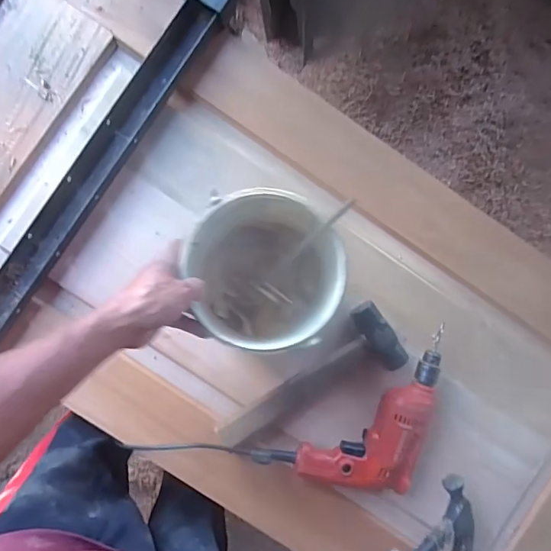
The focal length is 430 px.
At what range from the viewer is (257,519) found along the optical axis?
69.2 centimetres

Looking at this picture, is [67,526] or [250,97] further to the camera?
[250,97]

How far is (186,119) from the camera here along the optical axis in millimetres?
663

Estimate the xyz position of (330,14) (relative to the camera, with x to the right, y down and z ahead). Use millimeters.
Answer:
(119, -563, 924)

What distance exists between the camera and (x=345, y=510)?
0.717 m

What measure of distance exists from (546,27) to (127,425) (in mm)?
1388

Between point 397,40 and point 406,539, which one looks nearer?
point 406,539

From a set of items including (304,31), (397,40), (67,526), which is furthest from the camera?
(304,31)

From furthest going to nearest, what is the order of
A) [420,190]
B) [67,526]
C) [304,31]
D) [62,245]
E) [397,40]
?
[304,31]
[397,40]
[420,190]
[62,245]
[67,526]

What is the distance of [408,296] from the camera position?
0.702m

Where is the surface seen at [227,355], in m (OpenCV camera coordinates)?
(-0.077, 0.125, 0.680)

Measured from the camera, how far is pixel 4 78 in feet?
2.086

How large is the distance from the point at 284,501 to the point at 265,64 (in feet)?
2.293

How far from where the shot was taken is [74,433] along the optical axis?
686 millimetres

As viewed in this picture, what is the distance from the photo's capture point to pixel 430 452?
27.03 inches

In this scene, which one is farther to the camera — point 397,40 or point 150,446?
point 397,40

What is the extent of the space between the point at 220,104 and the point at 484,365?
59.8 centimetres

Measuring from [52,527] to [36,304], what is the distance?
0.306 meters

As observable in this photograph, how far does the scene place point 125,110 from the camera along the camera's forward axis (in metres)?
0.640

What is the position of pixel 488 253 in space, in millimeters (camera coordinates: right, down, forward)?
(351, -36, 724)

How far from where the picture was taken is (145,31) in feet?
2.171

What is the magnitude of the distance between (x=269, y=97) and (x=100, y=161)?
281mm

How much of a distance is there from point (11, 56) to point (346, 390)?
2.458 ft
